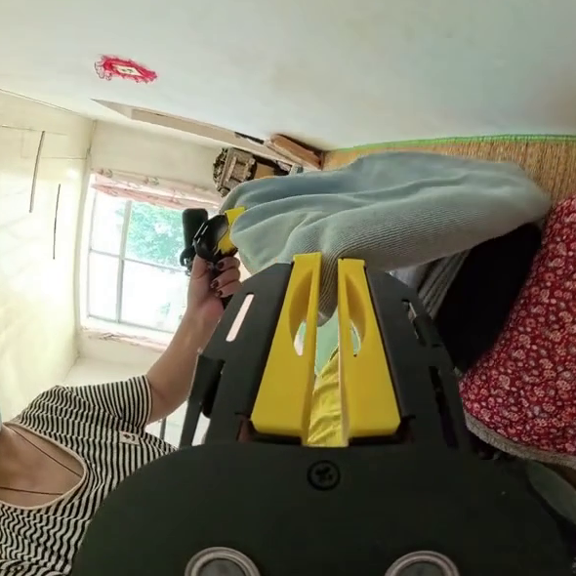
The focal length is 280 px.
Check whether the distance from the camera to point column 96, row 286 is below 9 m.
yes
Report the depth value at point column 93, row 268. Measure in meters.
3.58 m
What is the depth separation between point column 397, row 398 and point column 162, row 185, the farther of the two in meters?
3.11 m
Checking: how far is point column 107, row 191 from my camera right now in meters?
3.07 m
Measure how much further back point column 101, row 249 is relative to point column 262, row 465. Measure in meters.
3.45 m
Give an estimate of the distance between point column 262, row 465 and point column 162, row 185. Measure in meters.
3.73 m
